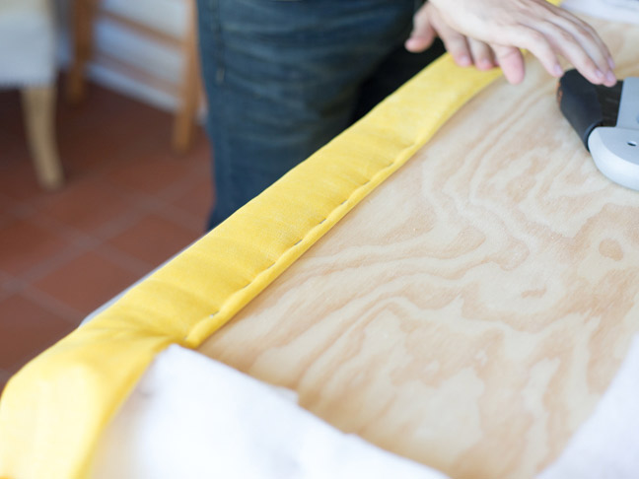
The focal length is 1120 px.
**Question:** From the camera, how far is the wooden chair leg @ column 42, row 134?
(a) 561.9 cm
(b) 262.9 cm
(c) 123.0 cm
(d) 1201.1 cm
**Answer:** b

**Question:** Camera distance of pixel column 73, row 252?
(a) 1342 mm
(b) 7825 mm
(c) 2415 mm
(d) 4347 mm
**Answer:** c

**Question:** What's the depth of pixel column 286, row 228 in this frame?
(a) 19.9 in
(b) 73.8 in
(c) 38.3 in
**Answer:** c

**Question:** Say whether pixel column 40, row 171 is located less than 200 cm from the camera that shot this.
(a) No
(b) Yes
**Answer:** a

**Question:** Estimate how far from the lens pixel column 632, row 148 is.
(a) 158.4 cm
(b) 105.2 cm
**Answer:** b

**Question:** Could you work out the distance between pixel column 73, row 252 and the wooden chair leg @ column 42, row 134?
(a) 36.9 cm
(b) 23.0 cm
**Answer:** a

